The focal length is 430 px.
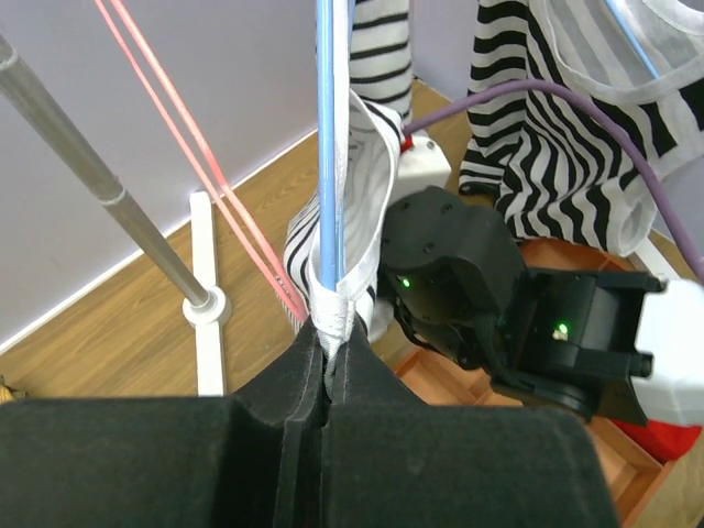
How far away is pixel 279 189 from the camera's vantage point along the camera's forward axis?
672 millimetres

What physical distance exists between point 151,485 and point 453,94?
813mm

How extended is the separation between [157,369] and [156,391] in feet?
0.09

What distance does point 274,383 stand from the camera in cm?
8.6

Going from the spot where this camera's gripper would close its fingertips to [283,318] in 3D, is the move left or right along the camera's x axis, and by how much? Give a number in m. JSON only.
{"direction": "left", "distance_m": 0.088}

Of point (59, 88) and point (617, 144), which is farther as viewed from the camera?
point (59, 88)

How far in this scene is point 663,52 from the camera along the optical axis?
282 millimetres

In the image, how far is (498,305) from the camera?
0.23 m

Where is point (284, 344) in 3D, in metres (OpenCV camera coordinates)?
(-0.091, 0.097, 0.553)

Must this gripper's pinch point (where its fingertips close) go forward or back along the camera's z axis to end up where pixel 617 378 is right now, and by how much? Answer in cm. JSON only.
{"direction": "forward", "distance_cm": 5.7}

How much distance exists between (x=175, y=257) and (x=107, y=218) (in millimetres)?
189

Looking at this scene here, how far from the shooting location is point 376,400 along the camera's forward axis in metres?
0.08

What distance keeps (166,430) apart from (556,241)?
0.60 metres

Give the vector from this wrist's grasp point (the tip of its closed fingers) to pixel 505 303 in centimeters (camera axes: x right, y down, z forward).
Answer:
(8.9, 0.0, 8.6)

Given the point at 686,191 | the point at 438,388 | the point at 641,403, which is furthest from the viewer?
the point at 686,191

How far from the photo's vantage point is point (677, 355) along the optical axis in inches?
7.78

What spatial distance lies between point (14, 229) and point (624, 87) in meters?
0.63

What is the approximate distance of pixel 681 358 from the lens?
196 mm

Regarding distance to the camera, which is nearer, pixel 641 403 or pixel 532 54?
pixel 641 403

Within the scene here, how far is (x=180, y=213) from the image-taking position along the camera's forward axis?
2.134 feet

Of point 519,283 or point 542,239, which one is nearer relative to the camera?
point 519,283

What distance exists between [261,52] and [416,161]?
373 mm

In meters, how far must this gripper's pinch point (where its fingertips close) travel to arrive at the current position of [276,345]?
0.42

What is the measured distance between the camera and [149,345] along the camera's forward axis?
0.56 metres

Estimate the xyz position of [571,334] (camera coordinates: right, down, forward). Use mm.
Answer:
(117, 35, 231)

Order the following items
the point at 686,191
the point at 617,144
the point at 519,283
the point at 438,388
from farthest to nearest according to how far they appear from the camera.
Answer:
1. the point at 686,191
2. the point at 438,388
3. the point at 617,144
4. the point at 519,283

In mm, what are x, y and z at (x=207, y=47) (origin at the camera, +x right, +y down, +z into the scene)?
(-178, -266, 513)
